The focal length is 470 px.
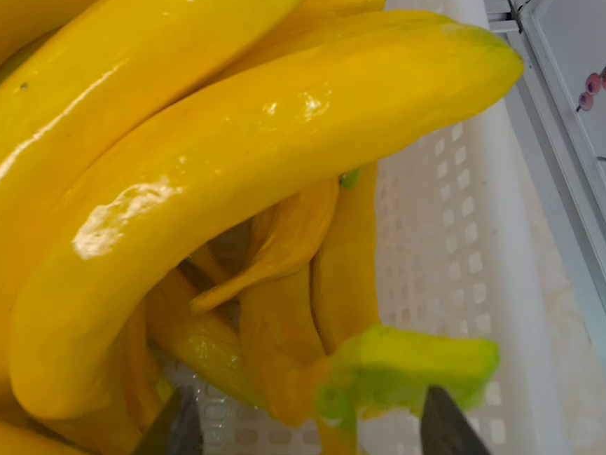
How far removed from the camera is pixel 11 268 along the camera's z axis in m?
0.135

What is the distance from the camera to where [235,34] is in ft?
0.410

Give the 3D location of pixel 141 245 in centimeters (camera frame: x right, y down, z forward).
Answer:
(-4.0, 0.3, 12.2)

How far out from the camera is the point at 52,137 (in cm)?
12.2

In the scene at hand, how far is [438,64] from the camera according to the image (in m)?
0.126

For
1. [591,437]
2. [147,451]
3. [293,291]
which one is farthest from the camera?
[591,437]

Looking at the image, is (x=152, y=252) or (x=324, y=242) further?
(x=324, y=242)

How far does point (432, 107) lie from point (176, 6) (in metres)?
0.074

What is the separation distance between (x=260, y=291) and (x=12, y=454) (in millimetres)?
89

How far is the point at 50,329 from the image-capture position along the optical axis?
128mm

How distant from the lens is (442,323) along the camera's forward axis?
0.194 meters

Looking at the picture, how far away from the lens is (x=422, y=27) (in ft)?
0.435

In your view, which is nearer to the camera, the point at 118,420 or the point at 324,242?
the point at 118,420

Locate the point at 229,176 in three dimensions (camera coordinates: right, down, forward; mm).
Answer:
(-19, -13, 121)

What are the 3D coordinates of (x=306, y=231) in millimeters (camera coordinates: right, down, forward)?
(2, 0, 191)

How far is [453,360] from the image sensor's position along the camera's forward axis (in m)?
0.106

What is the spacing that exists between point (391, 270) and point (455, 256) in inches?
2.13

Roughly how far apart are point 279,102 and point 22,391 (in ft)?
0.340

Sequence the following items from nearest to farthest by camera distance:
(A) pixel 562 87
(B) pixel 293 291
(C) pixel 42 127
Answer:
(C) pixel 42 127, (B) pixel 293 291, (A) pixel 562 87

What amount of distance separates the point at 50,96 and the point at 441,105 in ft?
0.341

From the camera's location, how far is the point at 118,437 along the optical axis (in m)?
0.157
